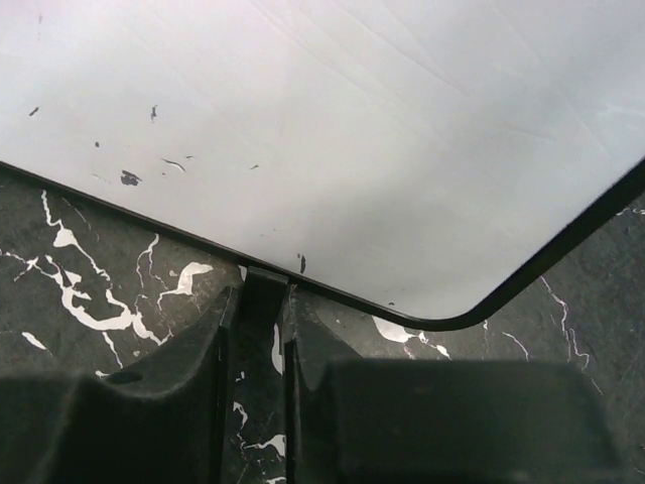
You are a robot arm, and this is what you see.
Find the distance between point 129,226 and the camera. Reply in plain English.
Maybe 16.2cm.
Less than 20cm from the camera: is that where point 352,102 is? Reply YES or NO.
YES
Point 626,55 or point 151,200: which one is farther away from the camera? Reply in plain English.
Point 151,200 is more distant.
Say the depth of point 222,31. Reply in plain English.
Point 222,31 sits about 8.8cm away.
I'd like the distance from the camera to point 527,63. Reply in plain English.
About 8.2cm from the camera.
From the camera, how far is point 324,156? Reply in plain English.
I'd estimate 10.4cm.
How far is point 324,156 from point 222,31? Reply in plain English.
My estimate is 3.5cm.
